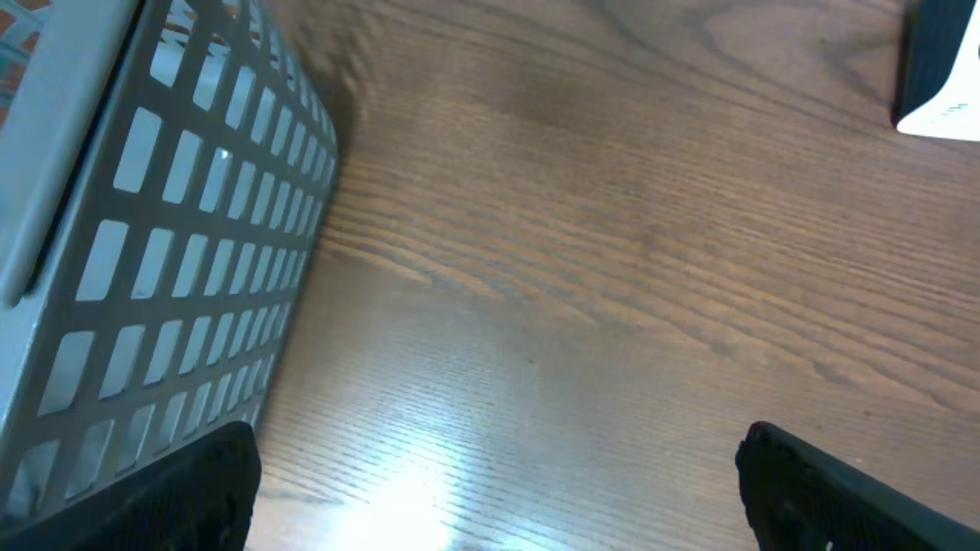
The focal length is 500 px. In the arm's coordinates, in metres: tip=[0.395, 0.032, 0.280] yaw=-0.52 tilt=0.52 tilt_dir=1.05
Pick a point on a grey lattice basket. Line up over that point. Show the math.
Grey lattice basket: at (192, 190)
Where the gripper would land: (491, 344)
Error right in the image ≈ -0.115 m
Error up in the image ≈ 0.072 m
Image right, in the arm's axes = (cos(yaw), sin(yaw)) = (cos(-0.52), sin(-0.52)) = (0.868, -0.497)
Image up, in the arm's axes = (-sin(yaw), cos(yaw)) = (0.497, 0.868)
Move = error right × image right + error up × image up = -0.115 × (0.868, -0.497) + 0.072 × (0.497, 0.868) = (-0.064, 0.120) m
Target = tip + move = (0.395, 0.032) + (-0.064, 0.120) = (0.331, 0.152) m
Length of the move = √((-0.064)² + 0.120²) = 0.136 m
Lined up to begin with (within 0.02 m)? 0.136 ≥ 0.02, so no
